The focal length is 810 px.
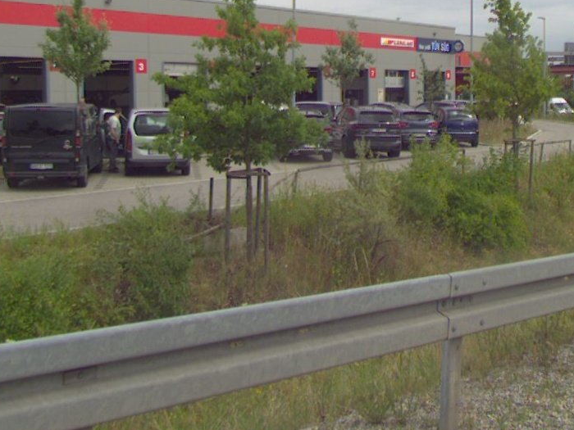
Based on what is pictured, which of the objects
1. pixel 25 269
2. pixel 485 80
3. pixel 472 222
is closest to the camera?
pixel 25 269

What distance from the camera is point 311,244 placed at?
16562mm

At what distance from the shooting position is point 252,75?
45.8ft

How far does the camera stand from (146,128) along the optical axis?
2194 cm

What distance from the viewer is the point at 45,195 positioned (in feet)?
60.8

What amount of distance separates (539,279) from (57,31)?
1572 cm

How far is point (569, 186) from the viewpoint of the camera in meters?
22.2

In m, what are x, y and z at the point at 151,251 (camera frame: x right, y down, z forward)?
(-2.07, 0.52, 12.71)

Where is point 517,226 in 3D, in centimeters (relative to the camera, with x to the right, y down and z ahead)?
(538, 25, 1890)

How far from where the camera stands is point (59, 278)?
11248 mm

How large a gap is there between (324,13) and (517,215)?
36.2 m

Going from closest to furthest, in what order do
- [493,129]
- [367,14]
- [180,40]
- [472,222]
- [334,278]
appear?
[334,278], [472,222], [493,129], [180,40], [367,14]

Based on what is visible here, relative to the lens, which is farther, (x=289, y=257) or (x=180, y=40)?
(x=180, y=40)

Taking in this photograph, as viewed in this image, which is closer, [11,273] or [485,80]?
[11,273]

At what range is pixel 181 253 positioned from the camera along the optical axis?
42.1 feet

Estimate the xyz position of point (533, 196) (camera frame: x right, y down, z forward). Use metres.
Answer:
(6.75, -0.50, 22.05)

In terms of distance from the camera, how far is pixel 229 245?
14.6m

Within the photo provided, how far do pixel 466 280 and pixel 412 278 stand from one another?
3.71 feet

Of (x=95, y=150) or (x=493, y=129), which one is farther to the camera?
(x=493, y=129)

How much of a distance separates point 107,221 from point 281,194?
3.79 meters

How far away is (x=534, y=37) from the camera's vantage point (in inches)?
879

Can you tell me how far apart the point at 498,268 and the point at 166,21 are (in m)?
30.0

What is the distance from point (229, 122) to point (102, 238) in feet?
9.38
